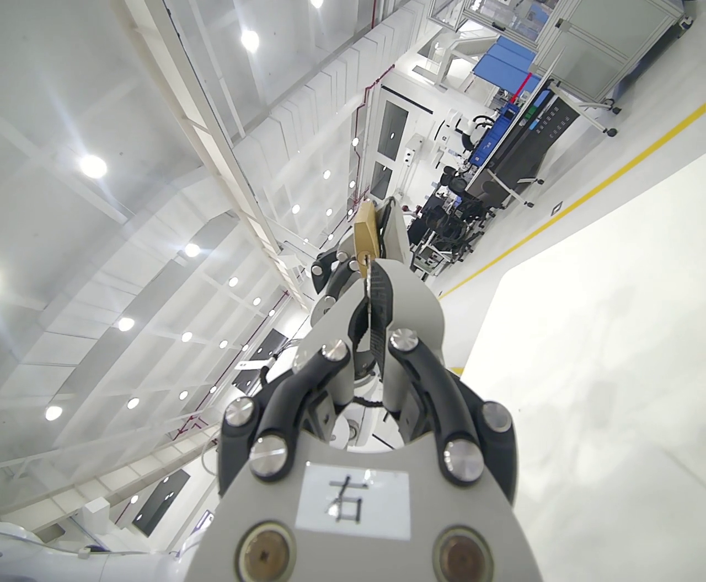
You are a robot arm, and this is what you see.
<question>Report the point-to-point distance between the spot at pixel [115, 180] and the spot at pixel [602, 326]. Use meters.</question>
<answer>~4.25 m</answer>
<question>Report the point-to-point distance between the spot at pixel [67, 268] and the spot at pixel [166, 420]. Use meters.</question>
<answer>~4.68 m</answer>
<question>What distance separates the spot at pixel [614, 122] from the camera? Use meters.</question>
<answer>~2.10 m</answer>
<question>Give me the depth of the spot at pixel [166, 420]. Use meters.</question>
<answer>~5.92 m</answer>
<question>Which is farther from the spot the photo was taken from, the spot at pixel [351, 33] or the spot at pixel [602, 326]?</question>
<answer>the spot at pixel [351, 33]</answer>
